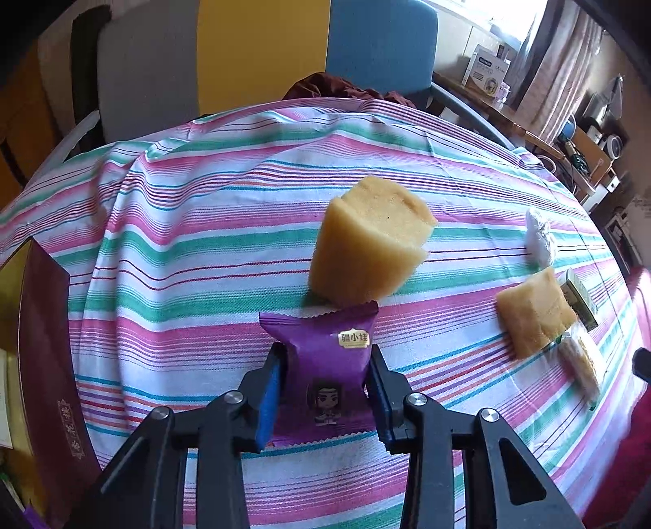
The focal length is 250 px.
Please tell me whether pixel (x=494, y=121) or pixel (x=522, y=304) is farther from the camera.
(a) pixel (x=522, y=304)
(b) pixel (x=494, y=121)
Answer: (b) pixel (x=494, y=121)
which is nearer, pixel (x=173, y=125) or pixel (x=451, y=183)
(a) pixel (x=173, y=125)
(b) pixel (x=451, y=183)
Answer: (b) pixel (x=451, y=183)
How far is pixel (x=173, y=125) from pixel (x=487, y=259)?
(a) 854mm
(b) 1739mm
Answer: (a) 854mm
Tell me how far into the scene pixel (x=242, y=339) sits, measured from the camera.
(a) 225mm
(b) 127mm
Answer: (b) 127mm
